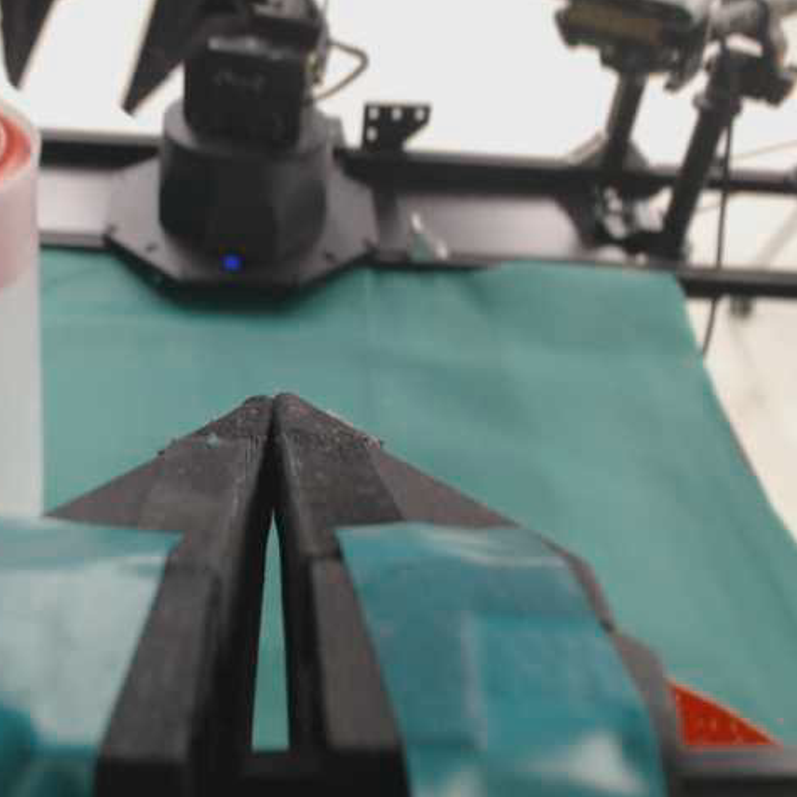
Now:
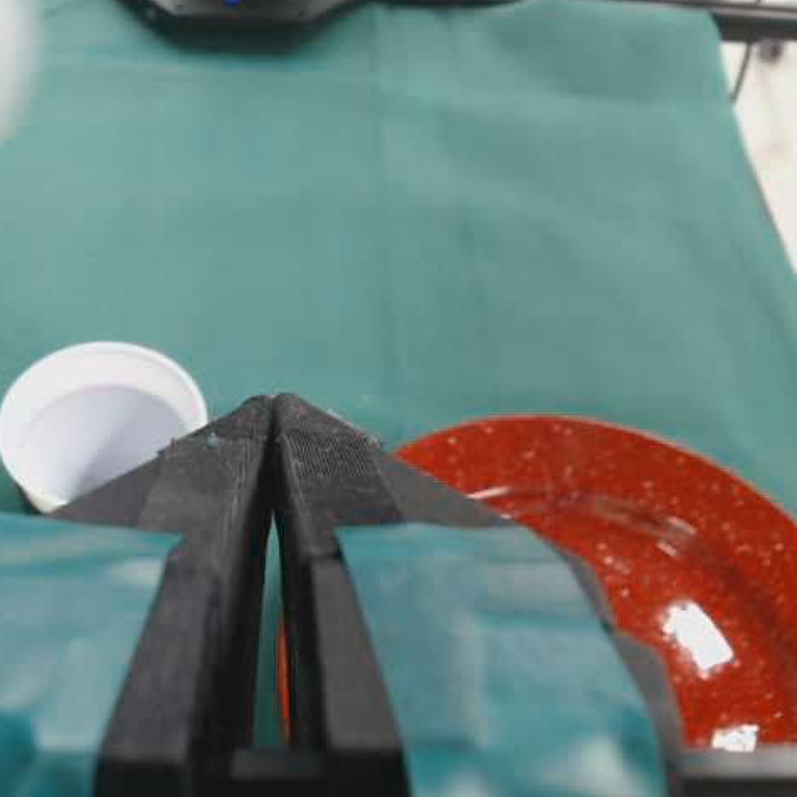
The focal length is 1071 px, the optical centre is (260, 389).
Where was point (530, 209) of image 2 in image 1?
[515, 454]
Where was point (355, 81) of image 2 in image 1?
[346, 337]
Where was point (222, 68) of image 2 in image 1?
[222, 325]
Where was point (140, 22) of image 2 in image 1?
[147, 287]
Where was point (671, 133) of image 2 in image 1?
[646, 384]
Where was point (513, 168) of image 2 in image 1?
[497, 417]
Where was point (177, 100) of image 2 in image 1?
[179, 354]
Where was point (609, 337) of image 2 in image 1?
[597, 577]
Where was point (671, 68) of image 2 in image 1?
[642, 324]
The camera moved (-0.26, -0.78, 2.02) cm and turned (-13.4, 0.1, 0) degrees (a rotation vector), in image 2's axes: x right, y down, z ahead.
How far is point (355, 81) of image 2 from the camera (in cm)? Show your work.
Match in image 1: (346, 337)
Lens distortion: small
Corrected for the turn = (346, 337) rotated by (13.4, -0.1, 0) degrees = (348, 78)
Parallax in x = 348 - 355 = -7 px, too small to triangulate
Depth ≈ 66.7 cm
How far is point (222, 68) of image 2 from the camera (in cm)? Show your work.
Match in image 1: (222, 325)
Lens distortion: small
Corrected for the turn = (222, 325) rotated by (13.4, -0.1, 0) degrees = (218, 65)
Parallax in x = 218 - 222 = -4 px, too small to triangulate
Depth ≈ 66.6 cm
